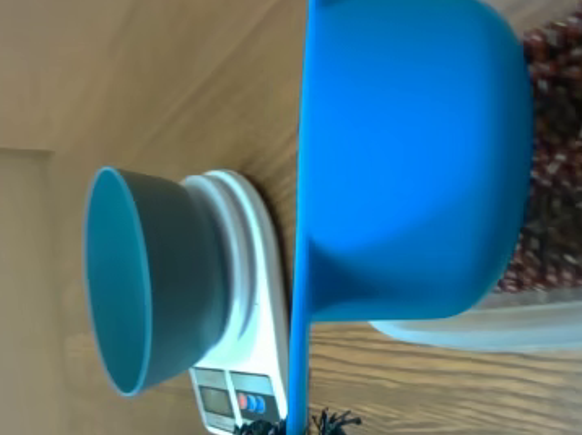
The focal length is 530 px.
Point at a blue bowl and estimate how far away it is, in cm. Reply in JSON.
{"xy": [155, 267], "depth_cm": 32.1}
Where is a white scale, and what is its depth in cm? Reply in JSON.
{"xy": [238, 374], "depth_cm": 41.2}
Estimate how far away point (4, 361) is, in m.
1.035
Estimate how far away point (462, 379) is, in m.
0.263
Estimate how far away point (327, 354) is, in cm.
35.3
